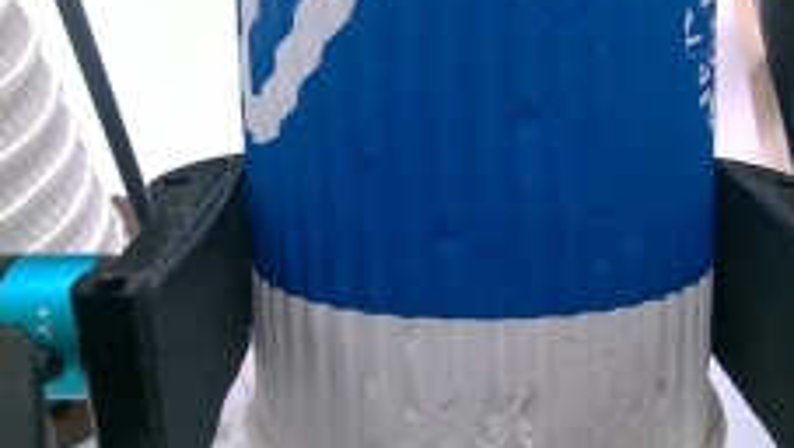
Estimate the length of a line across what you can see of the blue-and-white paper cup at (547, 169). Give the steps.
Real span ≈ 5.5 cm
Edges: (248, 175), (713, 167)
Span in the image = √((713 − 248)² + (175 − 167)²) = 465 px
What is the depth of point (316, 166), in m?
0.083
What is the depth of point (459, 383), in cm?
8.1
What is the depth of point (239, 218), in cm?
9.4
